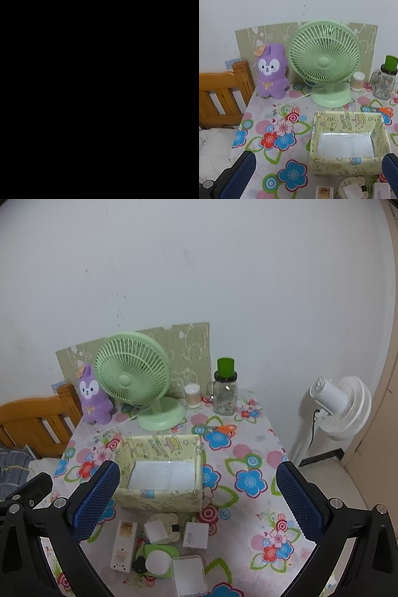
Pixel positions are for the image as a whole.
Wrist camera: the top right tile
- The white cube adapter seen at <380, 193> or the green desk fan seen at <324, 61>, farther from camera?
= green desk fan
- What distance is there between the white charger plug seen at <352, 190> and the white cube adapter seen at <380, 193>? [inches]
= 3.0
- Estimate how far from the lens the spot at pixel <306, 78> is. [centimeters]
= 50.6
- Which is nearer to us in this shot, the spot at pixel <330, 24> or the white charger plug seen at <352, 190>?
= white charger plug seen at <352, 190>
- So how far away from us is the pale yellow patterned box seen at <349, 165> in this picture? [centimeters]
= 31.3
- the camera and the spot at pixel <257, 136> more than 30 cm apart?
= Yes
